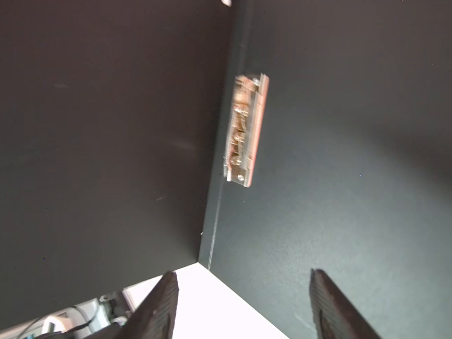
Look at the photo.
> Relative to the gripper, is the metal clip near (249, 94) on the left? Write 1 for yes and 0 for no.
0
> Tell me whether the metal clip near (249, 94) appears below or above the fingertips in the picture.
above
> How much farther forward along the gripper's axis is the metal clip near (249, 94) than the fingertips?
around 15.2 cm
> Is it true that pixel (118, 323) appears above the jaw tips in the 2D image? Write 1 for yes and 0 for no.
0
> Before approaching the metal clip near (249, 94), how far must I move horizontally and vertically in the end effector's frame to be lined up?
right: 1.1 cm; up: 3.6 cm
